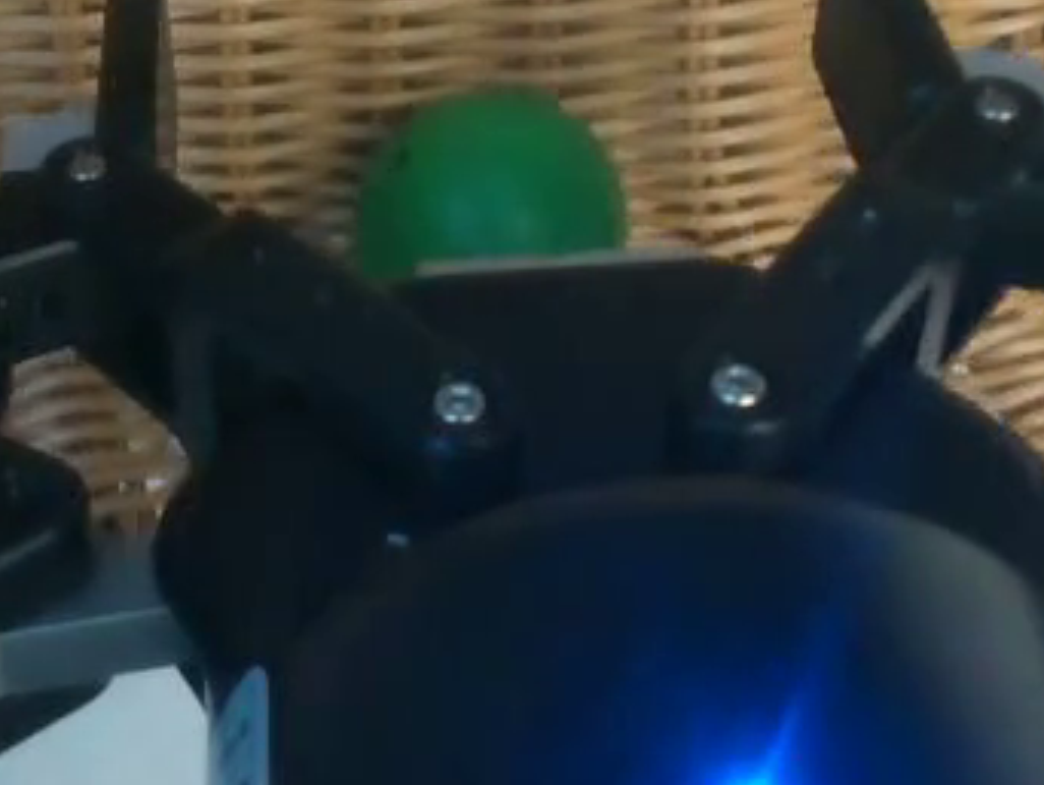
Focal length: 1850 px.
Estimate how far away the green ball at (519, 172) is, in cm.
29.6
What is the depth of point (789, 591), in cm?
11.4
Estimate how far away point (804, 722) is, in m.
0.106
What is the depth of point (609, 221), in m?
0.294
